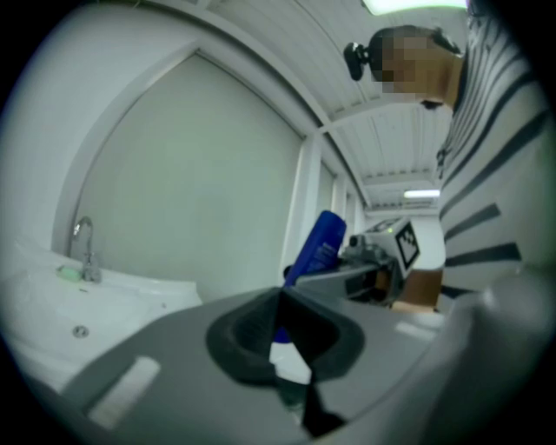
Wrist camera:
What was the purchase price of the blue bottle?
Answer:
The photo cannot show that.
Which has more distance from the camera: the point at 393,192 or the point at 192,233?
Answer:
the point at 393,192
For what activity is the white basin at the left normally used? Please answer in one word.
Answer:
Washing
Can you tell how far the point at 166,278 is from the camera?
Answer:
566 mm
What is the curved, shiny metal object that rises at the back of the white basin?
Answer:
It is a faucet.
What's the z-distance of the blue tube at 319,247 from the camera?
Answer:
154 mm
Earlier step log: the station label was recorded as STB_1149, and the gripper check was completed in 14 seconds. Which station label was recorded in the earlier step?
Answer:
STB_1149
